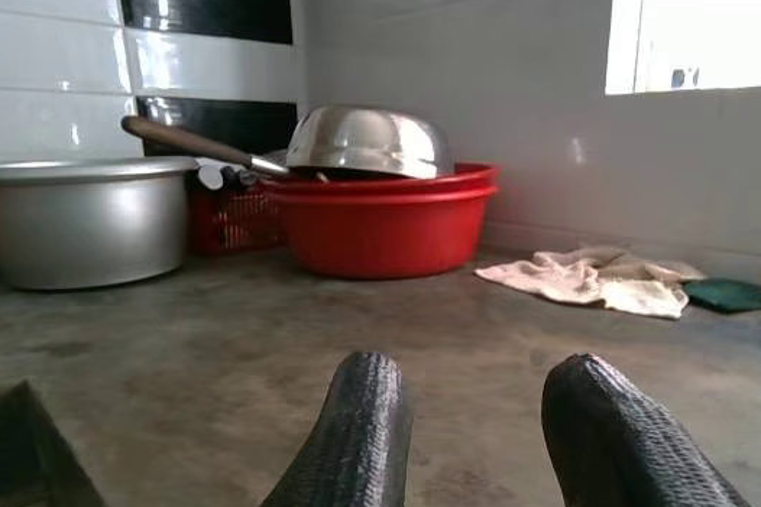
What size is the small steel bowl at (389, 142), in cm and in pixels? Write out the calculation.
Physical span ≈ 17.2 cm
Opposite edges: (294, 134), (448, 148)
Apparent span = √((448 − 294)² + (148 − 134)²) = 155 px
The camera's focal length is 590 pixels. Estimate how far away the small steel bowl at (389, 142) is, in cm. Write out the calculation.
Depth = focal length × physical span / apparent span = 590 × 17.2 / 155 = 65.5 cm
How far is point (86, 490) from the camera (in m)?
0.28
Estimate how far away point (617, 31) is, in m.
0.68
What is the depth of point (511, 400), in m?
0.36
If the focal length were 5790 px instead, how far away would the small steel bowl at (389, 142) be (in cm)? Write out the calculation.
Depth = focal length × physical span / apparent span = 5790 × 17.2 / 155 = 642.5 cm
